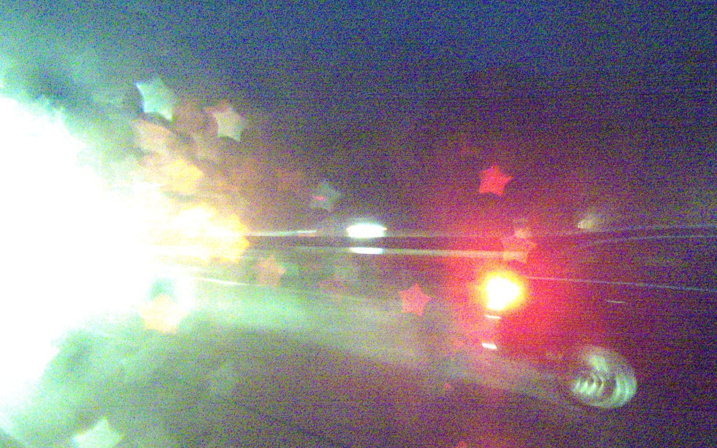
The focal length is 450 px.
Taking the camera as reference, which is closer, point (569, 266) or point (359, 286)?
point (569, 266)

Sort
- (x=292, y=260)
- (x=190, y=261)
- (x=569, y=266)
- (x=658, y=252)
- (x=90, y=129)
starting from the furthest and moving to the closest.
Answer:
(x=90, y=129)
(x=190, y=261)
(x=292, y=260)
(x=569, y=266)
(x=658, y=252)

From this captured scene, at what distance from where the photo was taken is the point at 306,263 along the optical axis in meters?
10.8

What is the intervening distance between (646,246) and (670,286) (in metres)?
0.36

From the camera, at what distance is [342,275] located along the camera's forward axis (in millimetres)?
11303

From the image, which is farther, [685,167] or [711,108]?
[685,167]

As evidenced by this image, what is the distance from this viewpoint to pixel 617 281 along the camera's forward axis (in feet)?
12.3

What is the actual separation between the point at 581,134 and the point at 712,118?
240 inches

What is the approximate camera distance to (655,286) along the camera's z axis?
3.43 metres

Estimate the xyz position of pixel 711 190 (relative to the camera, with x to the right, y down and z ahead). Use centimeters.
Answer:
(1904, -175, 2408)

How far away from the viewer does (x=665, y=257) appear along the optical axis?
3280mm

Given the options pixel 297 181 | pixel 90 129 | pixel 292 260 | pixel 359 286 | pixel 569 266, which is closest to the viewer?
pixel 569 266

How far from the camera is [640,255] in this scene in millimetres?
3430

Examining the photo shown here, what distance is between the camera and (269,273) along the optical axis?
12.2 meters

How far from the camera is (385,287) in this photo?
9.57 meters

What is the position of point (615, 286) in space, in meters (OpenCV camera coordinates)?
(1.95, 0.46, 3.40)

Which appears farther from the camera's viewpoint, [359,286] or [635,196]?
[635,196]

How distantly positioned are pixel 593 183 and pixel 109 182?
7536 cm

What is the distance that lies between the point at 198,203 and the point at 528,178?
21330mm

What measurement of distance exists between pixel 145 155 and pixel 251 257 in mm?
56894

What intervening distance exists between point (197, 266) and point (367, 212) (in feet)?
72.6

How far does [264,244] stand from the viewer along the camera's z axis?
12.1m

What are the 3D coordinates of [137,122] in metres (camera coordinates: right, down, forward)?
(-30.15, -13.46, 61.32)
